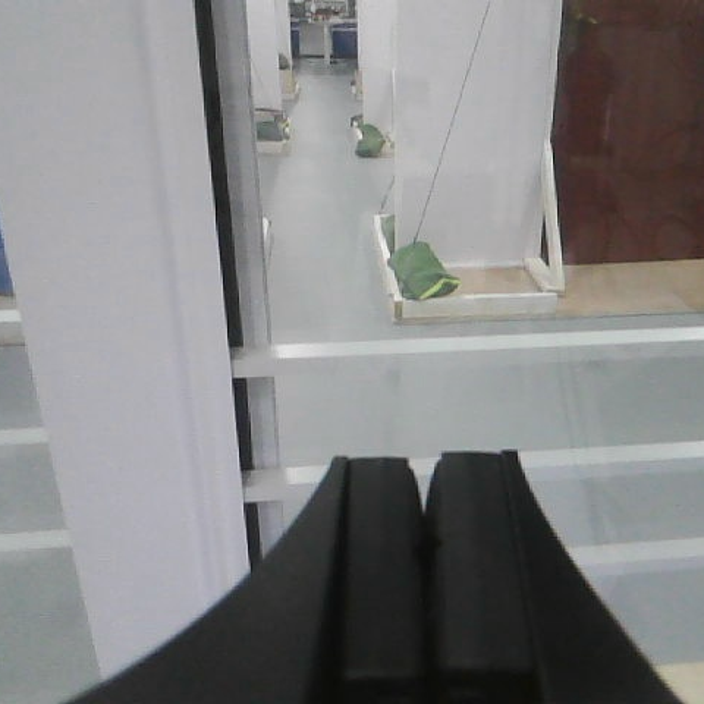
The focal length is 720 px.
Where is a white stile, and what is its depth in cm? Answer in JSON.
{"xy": [118, 368], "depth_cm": 30.2}
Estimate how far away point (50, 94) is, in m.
0.26
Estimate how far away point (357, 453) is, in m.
0.35
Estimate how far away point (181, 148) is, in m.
0.27
